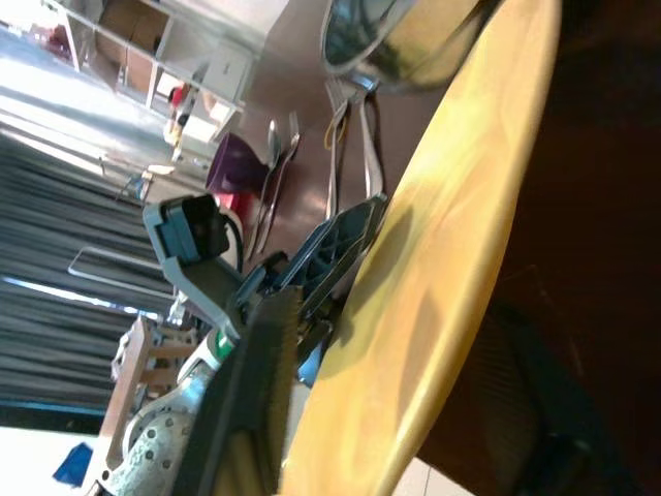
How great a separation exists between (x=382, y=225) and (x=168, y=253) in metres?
0.133

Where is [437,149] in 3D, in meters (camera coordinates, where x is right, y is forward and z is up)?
(0.045, 0.176, 0.038)

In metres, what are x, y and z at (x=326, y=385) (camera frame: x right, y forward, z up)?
(-0.002, 0.178, -0.063)

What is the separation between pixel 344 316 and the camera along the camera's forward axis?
0.692 feet

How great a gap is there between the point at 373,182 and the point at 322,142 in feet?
0.510

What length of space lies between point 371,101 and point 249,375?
0.336 m

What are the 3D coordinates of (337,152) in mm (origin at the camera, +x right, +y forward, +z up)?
(6, 408, 85)

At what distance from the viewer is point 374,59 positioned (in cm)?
20.8

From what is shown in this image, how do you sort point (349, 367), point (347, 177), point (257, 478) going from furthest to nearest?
point (347, 177) → point (349, 367) → point (257, 478)

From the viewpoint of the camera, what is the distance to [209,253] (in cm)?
26.4

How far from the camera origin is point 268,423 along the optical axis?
0.218 ft

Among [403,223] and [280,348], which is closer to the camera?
[280,348]

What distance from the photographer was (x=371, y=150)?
1.106ft

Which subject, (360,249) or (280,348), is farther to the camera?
(360,249)

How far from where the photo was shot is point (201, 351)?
0.293 meters

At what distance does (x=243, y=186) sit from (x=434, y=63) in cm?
47.7

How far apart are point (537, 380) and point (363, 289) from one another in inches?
5.16

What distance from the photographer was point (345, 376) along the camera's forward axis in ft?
0.550

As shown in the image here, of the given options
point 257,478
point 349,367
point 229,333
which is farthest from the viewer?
point 229,333

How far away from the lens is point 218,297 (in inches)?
9.73

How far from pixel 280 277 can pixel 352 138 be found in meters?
0.202

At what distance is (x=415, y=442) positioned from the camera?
7.0 cm

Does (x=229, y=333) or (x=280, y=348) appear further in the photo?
(x=229, y=333)
